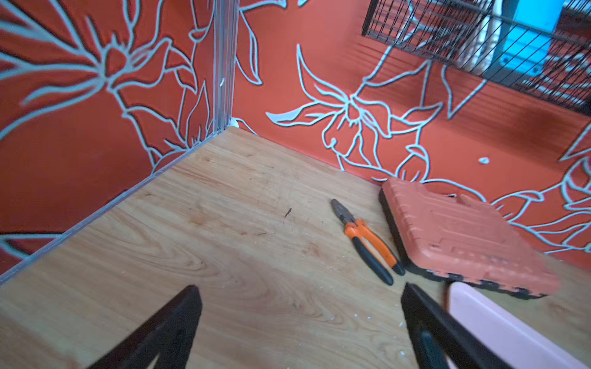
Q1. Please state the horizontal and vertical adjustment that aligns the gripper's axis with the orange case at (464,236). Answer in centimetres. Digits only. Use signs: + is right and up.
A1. [29.0, -16.0]

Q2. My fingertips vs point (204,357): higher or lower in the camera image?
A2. higher

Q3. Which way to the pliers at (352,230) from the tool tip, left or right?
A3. right

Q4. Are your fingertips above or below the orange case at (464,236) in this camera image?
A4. below

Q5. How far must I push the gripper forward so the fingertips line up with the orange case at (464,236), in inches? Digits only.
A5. 8.6

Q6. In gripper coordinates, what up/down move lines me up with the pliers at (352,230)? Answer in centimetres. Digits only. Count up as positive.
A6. -15.0

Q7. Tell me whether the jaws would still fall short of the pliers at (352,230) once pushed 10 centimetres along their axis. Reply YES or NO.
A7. YES

